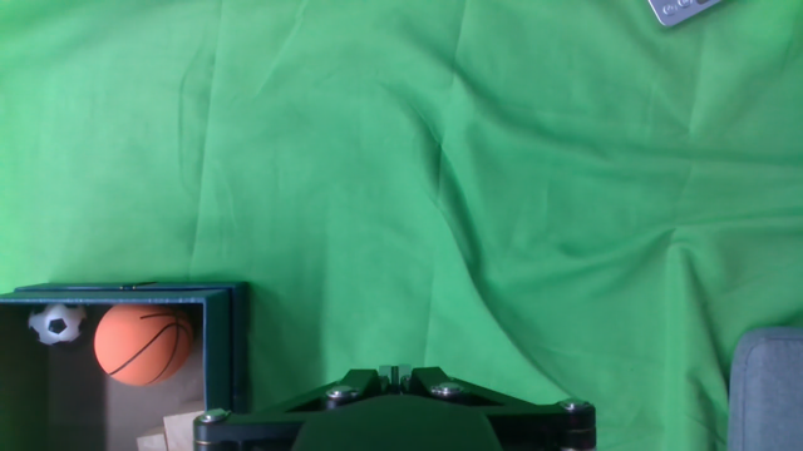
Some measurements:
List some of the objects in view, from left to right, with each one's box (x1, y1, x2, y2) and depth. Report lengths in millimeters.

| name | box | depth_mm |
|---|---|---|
| dark green box | [0, 283, 250, 451] | 417 |
| small soccer ball | [29, 303, 87, 346] | 376 |
| orange basketball | [94, 304, 193, 386] | 352 |
| gray fabric case | [728, 327, 803, 451] | 407 |

